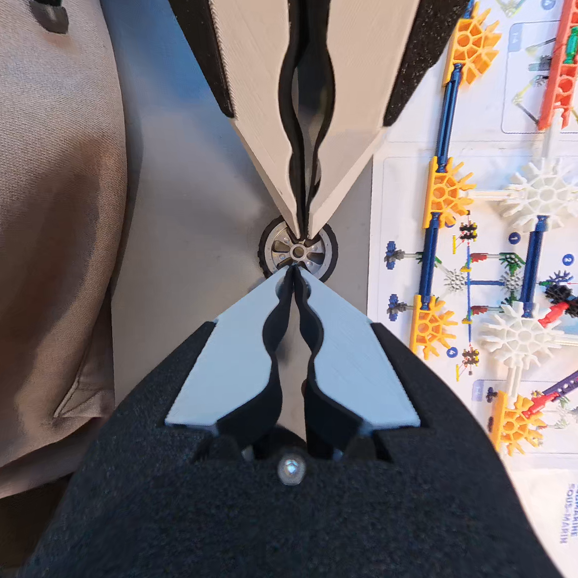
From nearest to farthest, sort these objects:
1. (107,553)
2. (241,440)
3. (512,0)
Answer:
1. (107,553)
2. (241,440)
3. (512,0)

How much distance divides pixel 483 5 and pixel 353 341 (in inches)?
7.58

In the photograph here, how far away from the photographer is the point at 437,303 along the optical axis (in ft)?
0.503

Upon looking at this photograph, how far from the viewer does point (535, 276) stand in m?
0.140

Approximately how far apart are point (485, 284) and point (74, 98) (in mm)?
232

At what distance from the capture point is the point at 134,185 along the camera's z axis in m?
0.159

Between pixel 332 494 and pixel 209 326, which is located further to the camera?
pixel 209 326

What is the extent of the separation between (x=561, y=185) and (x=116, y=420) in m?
0.214

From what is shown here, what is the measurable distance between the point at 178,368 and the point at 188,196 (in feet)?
0.377

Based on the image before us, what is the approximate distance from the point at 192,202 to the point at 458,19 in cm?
13.5

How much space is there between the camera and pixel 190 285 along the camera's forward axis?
162 mm

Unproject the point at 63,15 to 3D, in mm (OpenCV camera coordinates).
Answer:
(-101, -123, 126)

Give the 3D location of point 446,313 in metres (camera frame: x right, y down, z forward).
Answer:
(0.091, 0.015, 0.152)

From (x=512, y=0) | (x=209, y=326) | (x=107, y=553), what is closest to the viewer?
(x=107, y=553)

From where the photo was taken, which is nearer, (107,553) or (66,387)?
(107,553)

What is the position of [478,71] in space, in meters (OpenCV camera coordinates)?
(0.102, -0.116, 0.144)

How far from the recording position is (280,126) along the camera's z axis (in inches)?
4.04

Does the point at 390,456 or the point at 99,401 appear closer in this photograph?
the point at 390,456

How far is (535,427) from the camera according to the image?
0.156m

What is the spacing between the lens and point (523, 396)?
0.483 ft

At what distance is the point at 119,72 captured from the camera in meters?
0.155

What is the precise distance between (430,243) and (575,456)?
0.531 ft

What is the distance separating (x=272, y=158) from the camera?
11.2 centimetres
